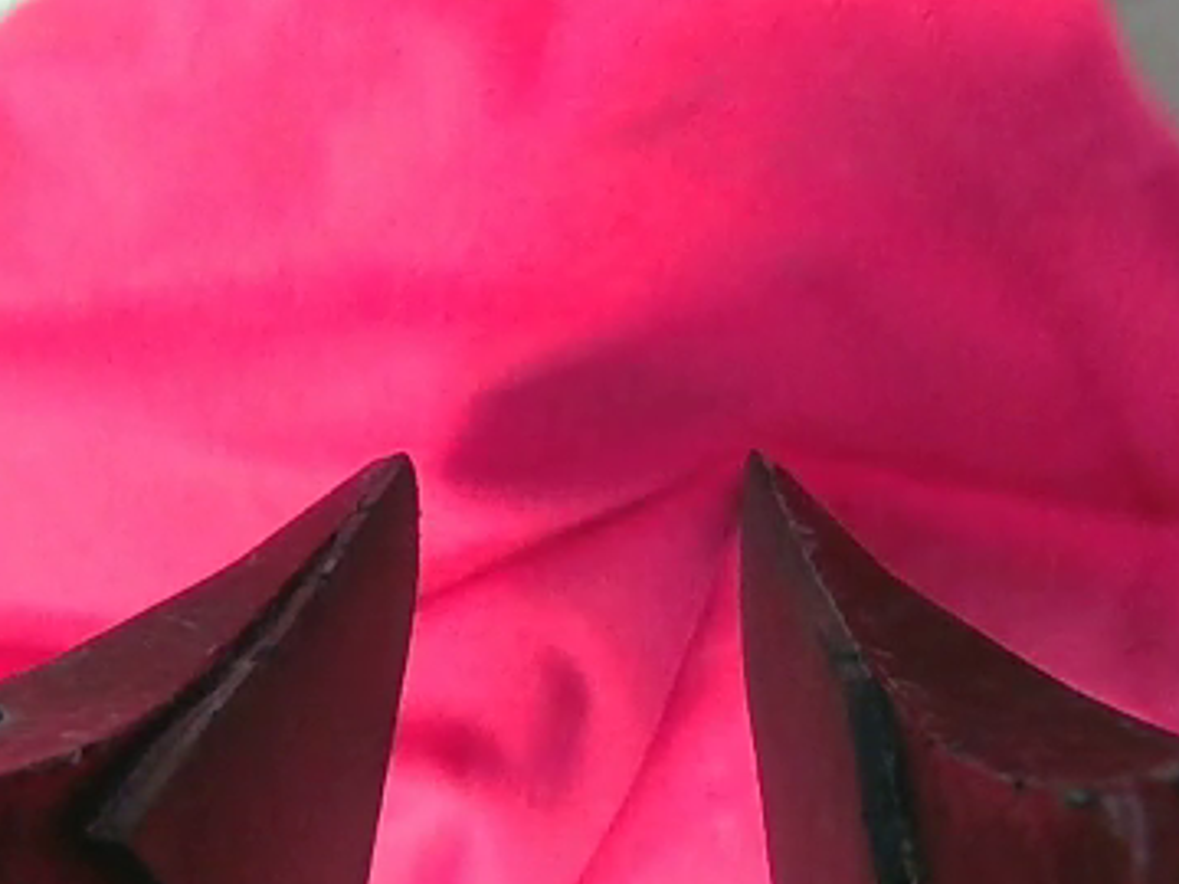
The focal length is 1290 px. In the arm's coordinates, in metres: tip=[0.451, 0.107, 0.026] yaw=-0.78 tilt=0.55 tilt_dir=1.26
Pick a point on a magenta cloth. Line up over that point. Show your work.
Magenta cloth: pixel (617, 99)
Spot straight below the gripper: (586, 470)
Error right in the picture ≈ 0.004 m
Error up in the picture ≈ 0.045 m
Picture right, in the arm's axes = (cos(yaw), sin(yaw)) = (cos(-0.78), sin(-0.78)) = (0.711, -0.703)
Picture up, in the arm's axes = (-sin(yaw), cos(yaw)) = (0.703, 0.711)
Move = error right × picture right + error up × picture up = 0.004 × (0.711, -0.703) + 0.045 × (0.703, 0.711) = (0.034, 0.029) m
New position = tip + move = (0.451, 0.107) + (0.034, 0.029) = (0.485, 0.136) m
Length of the move = √(0.034² + 0.029²) = 0.045 m
Lined up before the move (within 0.02 m)? 0.045 ≥ 0.02, so no
